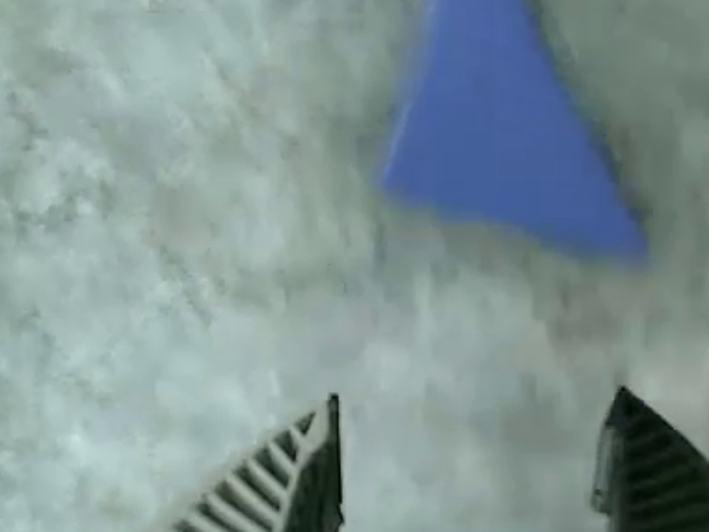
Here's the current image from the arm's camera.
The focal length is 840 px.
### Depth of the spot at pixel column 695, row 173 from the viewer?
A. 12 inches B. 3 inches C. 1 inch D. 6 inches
D

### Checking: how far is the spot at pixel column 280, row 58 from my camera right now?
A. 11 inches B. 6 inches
B

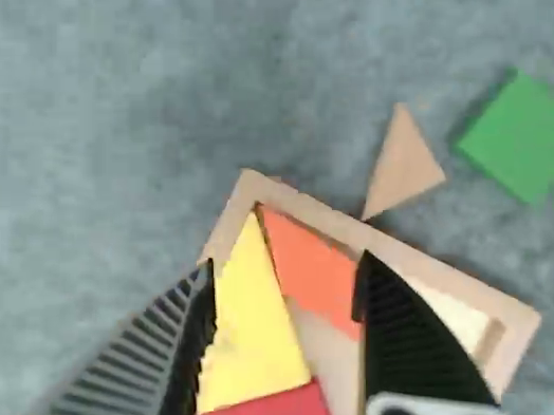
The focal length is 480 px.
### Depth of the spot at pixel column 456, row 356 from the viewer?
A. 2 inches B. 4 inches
B

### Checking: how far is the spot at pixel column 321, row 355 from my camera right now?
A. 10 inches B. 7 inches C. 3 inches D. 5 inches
B

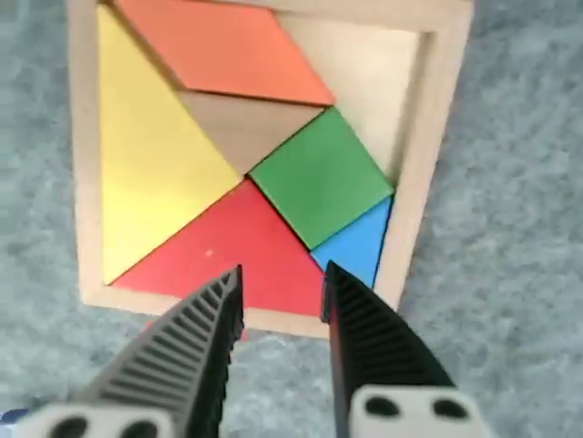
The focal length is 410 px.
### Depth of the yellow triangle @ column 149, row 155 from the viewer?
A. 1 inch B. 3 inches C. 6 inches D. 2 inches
C

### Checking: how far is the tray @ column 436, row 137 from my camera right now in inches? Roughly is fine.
5 inches

